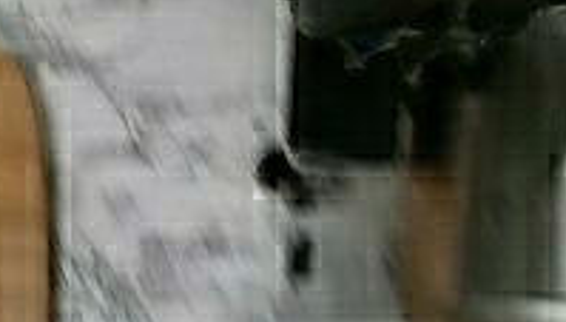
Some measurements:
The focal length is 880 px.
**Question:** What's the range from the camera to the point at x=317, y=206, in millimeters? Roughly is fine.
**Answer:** 284 mm

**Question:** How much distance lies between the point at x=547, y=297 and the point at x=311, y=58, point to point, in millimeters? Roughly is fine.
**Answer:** 71 mm

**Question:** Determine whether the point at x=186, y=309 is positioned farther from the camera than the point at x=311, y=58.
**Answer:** yes

